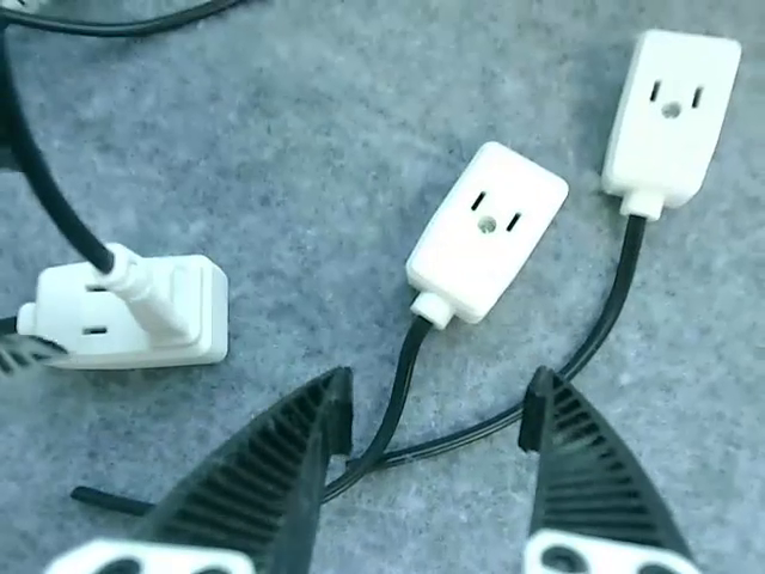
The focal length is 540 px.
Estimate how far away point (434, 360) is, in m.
0.168
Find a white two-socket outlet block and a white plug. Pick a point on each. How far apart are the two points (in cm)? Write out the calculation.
White two-socket outlet block: pixel (75, 313), depth ≈ 15.2 cm
White plug: pixel (487, 227), depth ≈ 16.1 cm
Gap in the image plane ≈ 11.9 cm
Depth gap = 16.1 - 15.2 = 0.9 cm
Total distance = sqrt(gap in the image plane^2 + depth gap^2) = sqrt(11.9^2 + 0.9^2) = 11.9 cm
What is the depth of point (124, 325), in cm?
15.1
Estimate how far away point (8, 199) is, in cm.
18.0
